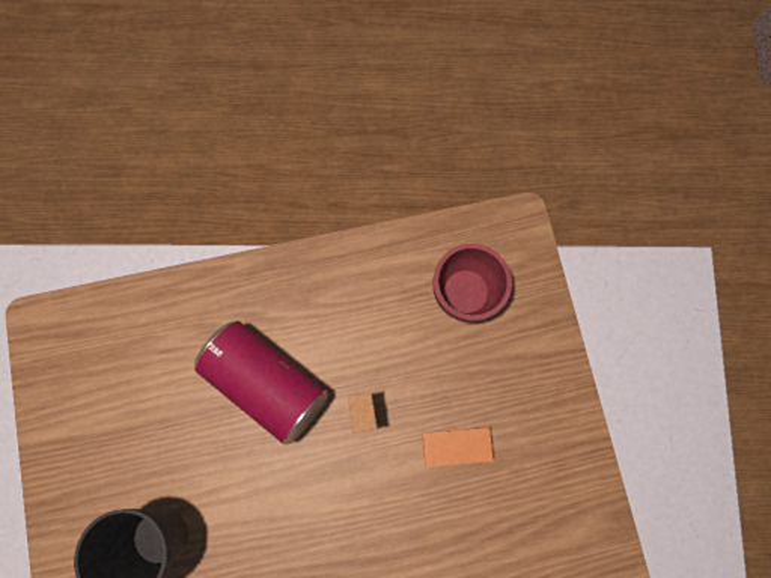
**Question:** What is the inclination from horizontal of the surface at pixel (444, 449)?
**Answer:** 0°.

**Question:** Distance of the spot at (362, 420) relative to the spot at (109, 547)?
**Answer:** 25.8 centimetres.

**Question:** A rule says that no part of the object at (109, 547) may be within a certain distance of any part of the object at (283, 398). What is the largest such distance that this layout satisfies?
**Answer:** 11.5 centimetres.

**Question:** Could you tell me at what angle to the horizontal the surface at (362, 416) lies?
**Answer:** 0°.

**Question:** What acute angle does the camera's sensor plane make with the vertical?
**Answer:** 78°.

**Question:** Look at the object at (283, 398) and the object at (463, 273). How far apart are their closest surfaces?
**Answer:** 14.1 centimetres.

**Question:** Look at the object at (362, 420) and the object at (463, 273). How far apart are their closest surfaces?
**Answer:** 10.9 centimetres.

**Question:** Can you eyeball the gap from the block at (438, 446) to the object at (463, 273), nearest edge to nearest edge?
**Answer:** 10.7 centimetres.

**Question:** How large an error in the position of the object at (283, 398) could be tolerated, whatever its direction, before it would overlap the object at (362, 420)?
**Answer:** 2.2 centimetres.

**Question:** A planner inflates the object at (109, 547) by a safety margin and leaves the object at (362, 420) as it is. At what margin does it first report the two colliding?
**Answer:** 18.2 centimetres.

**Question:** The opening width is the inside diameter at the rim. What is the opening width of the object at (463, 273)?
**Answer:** 6.8 centimetres.

